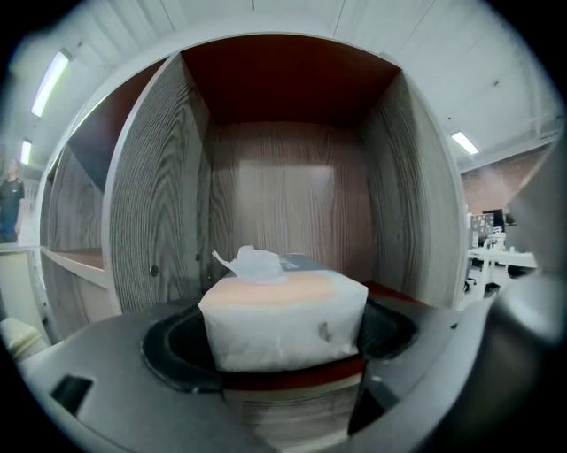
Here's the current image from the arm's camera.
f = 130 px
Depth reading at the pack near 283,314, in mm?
65 millimeters.
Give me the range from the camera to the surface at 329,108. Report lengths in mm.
159 millimeters.
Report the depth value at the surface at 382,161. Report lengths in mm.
146 millimeters.
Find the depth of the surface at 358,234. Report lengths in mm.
181 millimeters.
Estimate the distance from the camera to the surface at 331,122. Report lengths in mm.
188 millimeters.
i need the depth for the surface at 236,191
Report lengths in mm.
172 millimeters.
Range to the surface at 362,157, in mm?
184 millimeters.
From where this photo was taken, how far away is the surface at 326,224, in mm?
179 millimeters.
